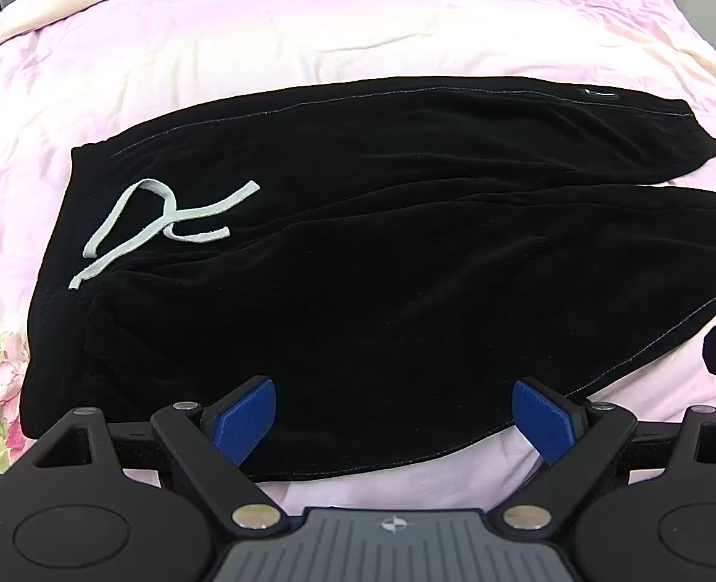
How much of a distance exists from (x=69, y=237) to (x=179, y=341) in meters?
0.193

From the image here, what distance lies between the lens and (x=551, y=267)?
0.395 m

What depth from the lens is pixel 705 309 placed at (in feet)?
1.238

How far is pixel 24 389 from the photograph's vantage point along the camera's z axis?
0.987ft

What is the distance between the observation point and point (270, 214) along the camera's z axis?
45.0 cm

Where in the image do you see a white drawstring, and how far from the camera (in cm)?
(156,226), 41.6 cm

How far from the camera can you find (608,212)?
437mm

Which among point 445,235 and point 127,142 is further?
point 127,142

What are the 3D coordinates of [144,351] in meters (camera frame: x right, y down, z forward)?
(-0.175, 0.050, 0.348)

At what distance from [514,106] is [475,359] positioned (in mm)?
353

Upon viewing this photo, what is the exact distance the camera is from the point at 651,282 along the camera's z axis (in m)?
0.392

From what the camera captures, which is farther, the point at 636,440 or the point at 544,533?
the point at 636,440

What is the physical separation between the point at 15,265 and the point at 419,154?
1.569 ft

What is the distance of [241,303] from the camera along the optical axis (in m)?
0.366

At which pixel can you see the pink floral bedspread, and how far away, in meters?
(390, 4), 0.686 meters

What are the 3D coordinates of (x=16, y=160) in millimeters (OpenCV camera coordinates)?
(-493, -177, 505)

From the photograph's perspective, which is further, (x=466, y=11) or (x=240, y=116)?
(x=466, y=11)

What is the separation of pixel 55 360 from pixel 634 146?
2.287 ft

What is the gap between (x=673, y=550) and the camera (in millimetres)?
45
